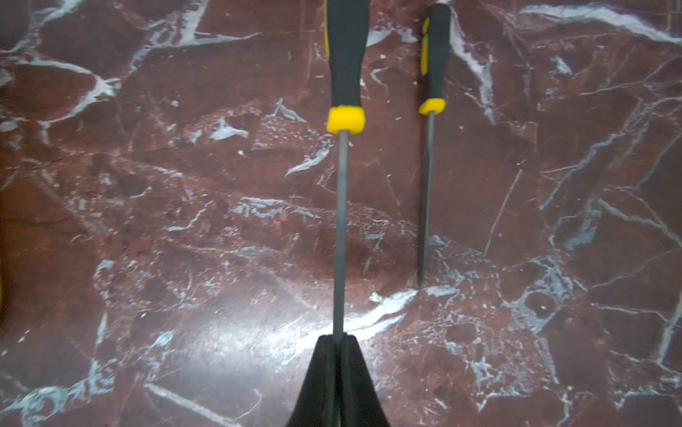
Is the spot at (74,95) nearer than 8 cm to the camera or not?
no
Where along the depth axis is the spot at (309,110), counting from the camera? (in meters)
0.166 m
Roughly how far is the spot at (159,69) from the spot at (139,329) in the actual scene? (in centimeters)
17.1 cm
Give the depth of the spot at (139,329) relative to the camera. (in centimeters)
16.8 cm
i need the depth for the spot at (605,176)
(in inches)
6.4 in
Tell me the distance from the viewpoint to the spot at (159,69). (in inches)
6.6 in
